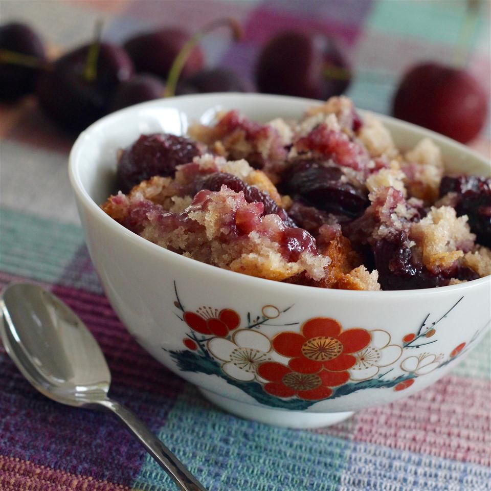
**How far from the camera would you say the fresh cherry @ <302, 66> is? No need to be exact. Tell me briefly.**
32cm.

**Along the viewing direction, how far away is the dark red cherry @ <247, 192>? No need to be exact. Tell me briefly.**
Depth: 17cm.

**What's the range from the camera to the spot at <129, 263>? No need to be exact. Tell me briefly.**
I'd estimate 16cm.

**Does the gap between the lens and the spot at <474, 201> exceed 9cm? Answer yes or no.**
Yes

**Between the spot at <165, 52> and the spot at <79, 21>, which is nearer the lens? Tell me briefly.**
I'd say the spot at <165, 52>.

